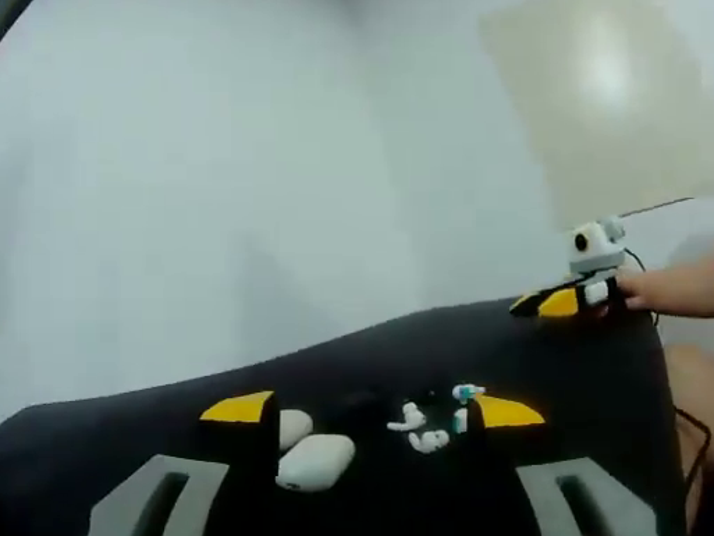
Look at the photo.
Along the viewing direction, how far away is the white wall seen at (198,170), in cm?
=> 58.0 cm
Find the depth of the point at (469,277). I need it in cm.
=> 82.1 cm
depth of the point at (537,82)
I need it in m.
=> 0.573 m
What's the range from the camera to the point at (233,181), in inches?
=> 24.9 in
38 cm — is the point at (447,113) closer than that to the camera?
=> No
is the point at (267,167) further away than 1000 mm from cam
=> No
